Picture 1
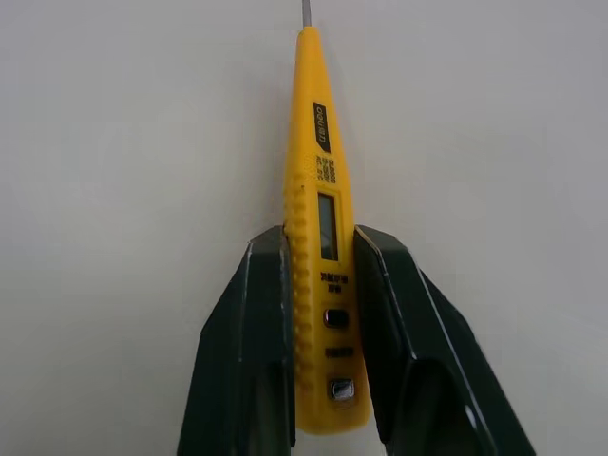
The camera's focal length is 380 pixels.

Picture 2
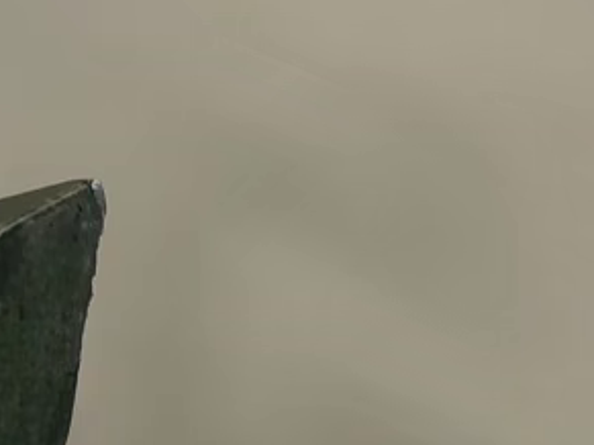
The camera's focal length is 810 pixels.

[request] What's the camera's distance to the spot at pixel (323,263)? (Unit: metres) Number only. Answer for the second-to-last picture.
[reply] 0.083
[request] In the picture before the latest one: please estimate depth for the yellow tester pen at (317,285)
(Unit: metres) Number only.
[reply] 0.080
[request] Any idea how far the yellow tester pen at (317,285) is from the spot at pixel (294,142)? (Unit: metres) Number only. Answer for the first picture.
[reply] 0.040
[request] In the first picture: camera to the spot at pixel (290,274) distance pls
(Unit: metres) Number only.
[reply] 0.082
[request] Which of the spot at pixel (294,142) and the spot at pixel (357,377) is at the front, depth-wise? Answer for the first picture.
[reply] spot at pixel (357,377)
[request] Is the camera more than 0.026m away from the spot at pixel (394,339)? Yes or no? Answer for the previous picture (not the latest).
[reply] yes
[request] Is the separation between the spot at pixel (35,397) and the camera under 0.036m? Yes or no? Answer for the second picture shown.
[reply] no
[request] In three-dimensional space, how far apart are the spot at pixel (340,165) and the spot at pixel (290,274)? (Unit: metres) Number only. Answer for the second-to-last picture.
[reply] 0.034
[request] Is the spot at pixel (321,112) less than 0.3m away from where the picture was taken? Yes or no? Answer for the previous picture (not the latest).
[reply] yes
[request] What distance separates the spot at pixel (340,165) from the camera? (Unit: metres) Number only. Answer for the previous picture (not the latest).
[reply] 0.099
